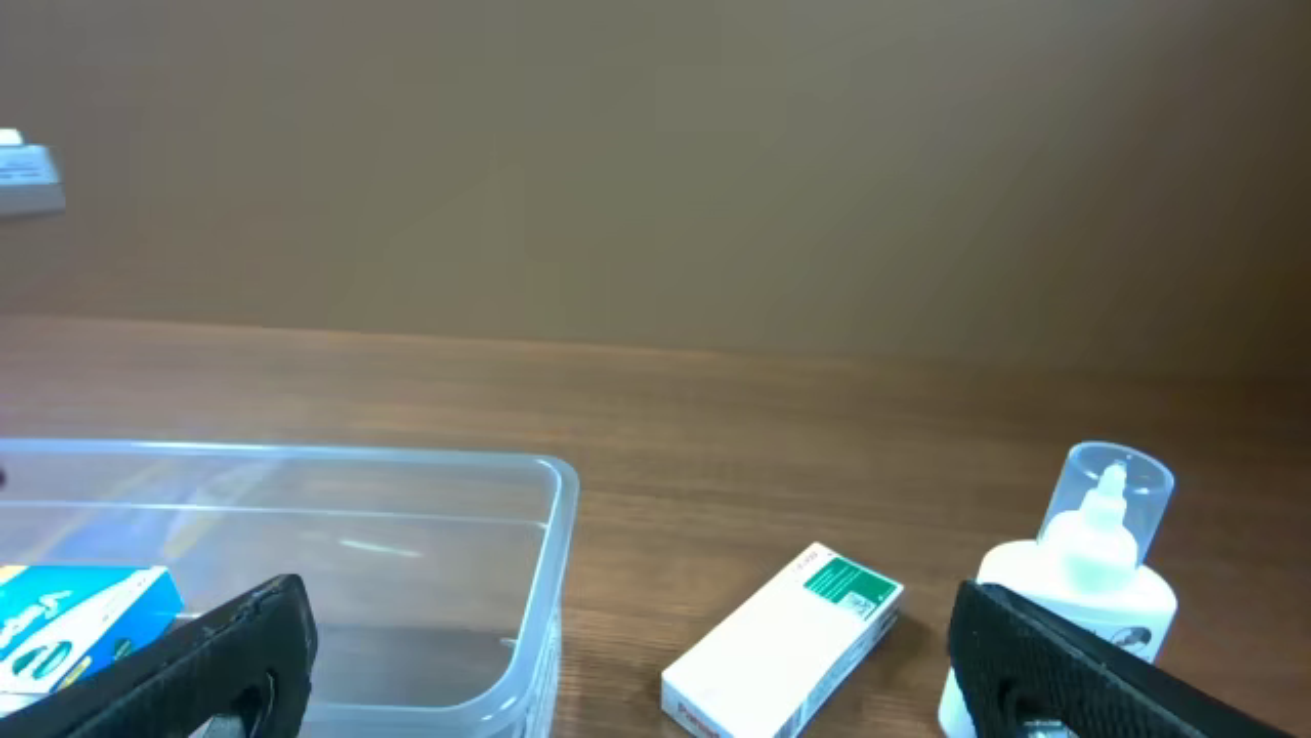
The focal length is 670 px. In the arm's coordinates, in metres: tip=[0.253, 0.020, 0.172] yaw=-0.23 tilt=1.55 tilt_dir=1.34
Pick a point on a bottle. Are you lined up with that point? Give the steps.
Bottle: pixel (1076, 570)
Going straight down, the gripper lands: below the picture
Error right in the picture ≈ 0.146 m
Error up in the picture ≈ 0.102 m
Picture right, in the arm's axes = (cos(yaw), sin(yaw)) = (cos(-0.23), sin(-0.23)) = (0.974, -0.228)
Picture up, in the arm's axes = (-sin(yaw), cos(yaw)) = (0.228, 0.974)
Move = error right × picture right + error up × picture up = 0.146 × (0.974, -0.228) + 0.102 × (0.228, 0.974) = (0.165, 0.066) m
Goal = tip + move = (0.253, 0.020) + (0.165, 0.066) = (0.418, 0.086) m
Distance to move = √(0.165² + 0.066²) = 0.178 m
Lined up (within 0.02 m)? 0.178 ≥ 0.02, so no
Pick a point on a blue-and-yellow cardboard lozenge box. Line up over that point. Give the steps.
Blue-and-yellow cardboard lozenge box: pixel (85, 613)
Going straight down, the gripper lands: below the picture
Error right in the picture ≈ -0.242 m
Error up in the picture ≈ 0.138 m
Picture right, in the arm's axes = (cos(yaw), sin(yaw)) = (cos(-0.23), sin(-0.23)) = (0.974, -0.228)
Picture up, in the arm's axes = (-sin(yaw), cos(yaw)) = (0.228, 0.974)
Move = error right × picture right + error up × picture up = -0.242 × (0.974, -0.228) + 0.138 × (0.228, 0.974) = (-0.204, 0.190) m
Goal = tip + move = (0.253, 0.020) + (-0.204, 0.190) = (0.049, 0.210) m
Distance to move = √((-0.204)² + 0.190²) = 0.279 m
Lined up to begin with (within 0.02 m)? 0.279 ≥ 0.02, so no
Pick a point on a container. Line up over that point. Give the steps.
Container: pixel (420, 534)
Going straight down, the gripper lands: below the picture
Error right in the picture ≈ -0.103 m
Error up in the picture ≈ 0.170 m
Picture right, in the arm's axes = (cos(yaw), sin(yaw)) = (cos(-0.23), sin(-0.23)) = (0.974, -0.228)
Picture up, in the arm's axes = (-sin(yaw), cos(yaw)) = (0.228, 0.974)
Move = error right × picture right + error up × picture up = -0.103 × (0.974, -0.228) + 0.170 × (0.228, 0.974) = (-0.062, 0.189) m
Goal = tip + move = (0.253, 0.020) + (-0.062, 0.189) = (0.191, 0.209) m
Distance to move = √((-0.062)² + 0.189²) = 0.199 m
Lined up to begin with (within 0.02 m)? 0.199 ≥ 0.02, so no
